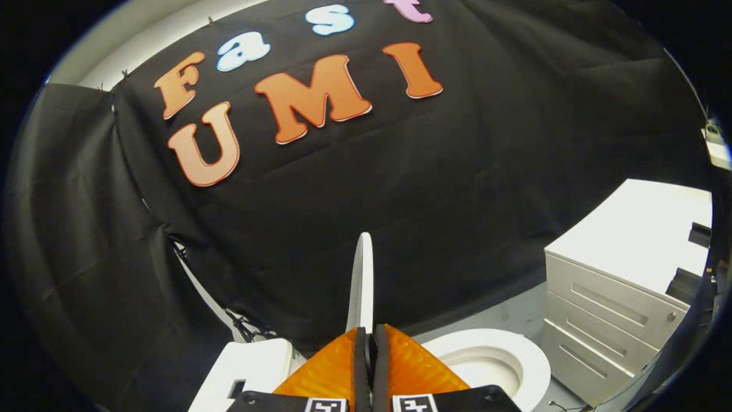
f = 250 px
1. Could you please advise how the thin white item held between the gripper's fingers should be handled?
Grip it firmly but gently.
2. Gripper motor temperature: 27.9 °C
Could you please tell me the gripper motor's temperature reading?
27.9 °C
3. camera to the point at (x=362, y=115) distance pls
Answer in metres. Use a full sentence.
From the viewpoint of this photo, the point at (x=362, y=115) is 0.945m away.
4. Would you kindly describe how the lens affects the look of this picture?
The wide-angle lens bends the scene and leaves the corners dark.
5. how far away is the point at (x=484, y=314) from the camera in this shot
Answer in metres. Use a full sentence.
Along the camera's viewing axis, the point at (x=484, y=314) is 1.183m out.
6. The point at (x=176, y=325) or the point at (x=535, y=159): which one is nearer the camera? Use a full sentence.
Of the point at (x=176, y=325) and the point at (x=535, y=159), nearest the camera position is the point at (x=176, y=325).
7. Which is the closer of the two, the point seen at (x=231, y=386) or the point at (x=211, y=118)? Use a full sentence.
Of the point seen at (x=231, y=386) and the point at (x=211, y=118), the shallower in depth is the point seen at (x=231, y=386).
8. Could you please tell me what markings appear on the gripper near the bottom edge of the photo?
There are black-and-white square markers on it.
